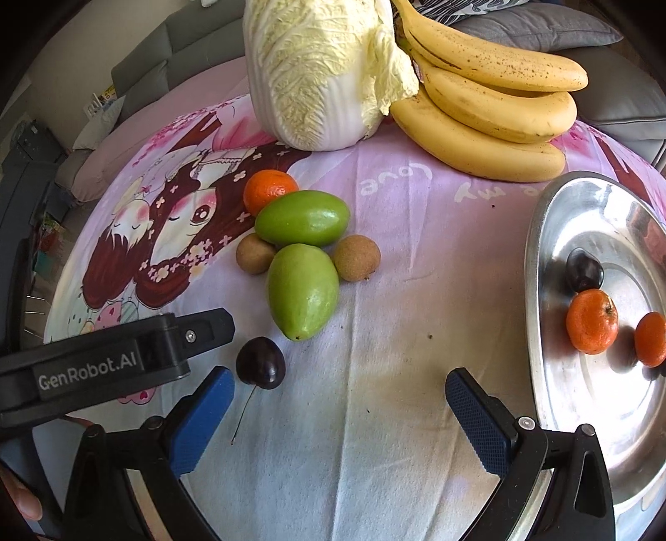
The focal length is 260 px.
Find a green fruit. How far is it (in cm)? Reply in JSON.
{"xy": [304, 284], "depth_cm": 11.9}
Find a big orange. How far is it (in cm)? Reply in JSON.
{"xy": [267, 184], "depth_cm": 15.4}
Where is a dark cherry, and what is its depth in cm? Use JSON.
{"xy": [260, 361], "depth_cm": 12.2}
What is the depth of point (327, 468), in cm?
10.8
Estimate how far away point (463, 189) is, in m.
0.155
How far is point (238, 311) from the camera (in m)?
0.155
